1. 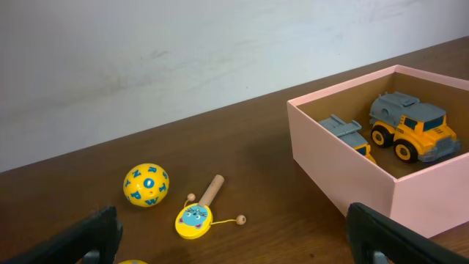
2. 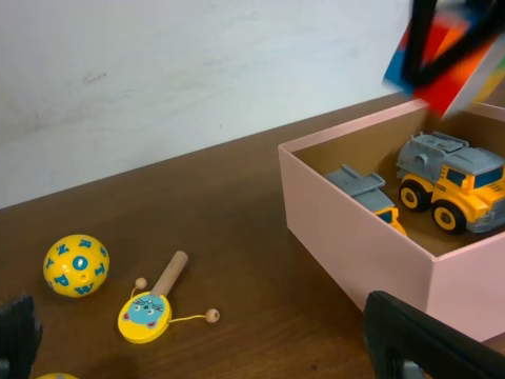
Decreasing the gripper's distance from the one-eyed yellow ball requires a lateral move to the left.
